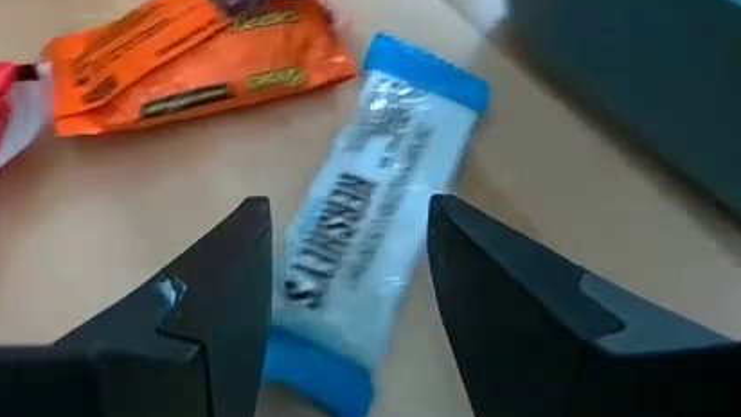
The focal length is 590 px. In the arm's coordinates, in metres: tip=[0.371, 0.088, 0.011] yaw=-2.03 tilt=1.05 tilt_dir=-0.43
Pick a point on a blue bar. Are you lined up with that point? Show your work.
Blue bar: pixel (313, 351)
Going straight down, the gripper lands at: (366, 246)
Error right in the picture ≈ -0.011 m
Error up in the picture ≈ -0.019 m
Picture right, in the arm's axes = (cos(yaw), sin(yaw)) = (cos(-2.03), sin(-2.03)) = (-0.443, -0.896)
Picture up, in the arm's axes = (-sin(yaw), cos(yaw)) = (0.896, -0.443)
Move = error right · picture right + error up · picture up = -0.011 · (-0.443, -0.896) + (-0.019) · (0.896, -0.443) = (-0.012, 0.018) m
Goal = tip + move = (0.371, 0.088) + (-0.012, 0.018) = (0.359, 0.106) m
Distance to move = √((-0.012)² + 0.018²) = 0.022 m
Lined up (within 0.02 m)? 0.022 ≥ 0.02, so no
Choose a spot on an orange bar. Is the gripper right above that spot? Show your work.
Orange bar: pixel (187, 45)
Going straight down, the gripper lands at: (366, 246)
Error right in the picture ≈ -0.041 m
Error up in the picture ≈ 0.054 m
Picture right, in the arm's axes = (cos(yaw), sin(yaw)) = (cos(-2.03), sin(-2.03)) = (-0.443, -0.896)
Picture up, in the arm's axes = (-sin(yaw), cos(yaw)) = (0.896, -0.443)
Move = error right · picture right + error up · picture up = -0.041 · (-0.443, -0.896) + 0.054 · (0.896, -0.443) = (0.067, 0.013) m
Goal = tip + move = (0.371, 0.088) + (0.067, 0.013) = (0.438, 0.101) m
Distance to move = √(0.067² + 0.013²) = 0.068 m
Lined up (within 0.02 m)? 0.068 ≥ 0.02, so no
